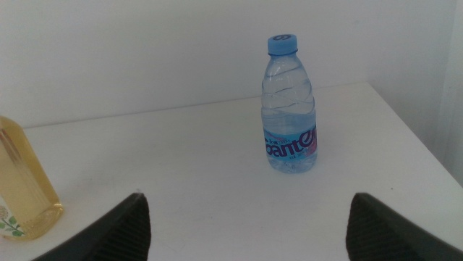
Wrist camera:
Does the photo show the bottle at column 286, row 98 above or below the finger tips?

above

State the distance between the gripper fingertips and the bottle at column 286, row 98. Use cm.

26.4

